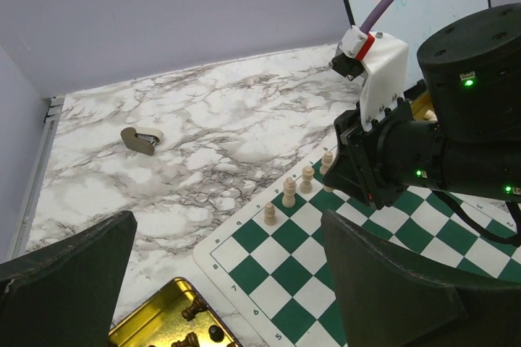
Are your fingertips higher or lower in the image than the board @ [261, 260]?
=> In the image, the fingertips appear higher than the board @ [261, 260].
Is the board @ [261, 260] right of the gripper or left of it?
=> For the board @ [261, 260], it's right.
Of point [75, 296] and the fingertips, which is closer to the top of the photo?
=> The fingertips are closer to the top edge than point [75, 296].
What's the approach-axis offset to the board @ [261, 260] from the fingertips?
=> About 92 mm along the axis.
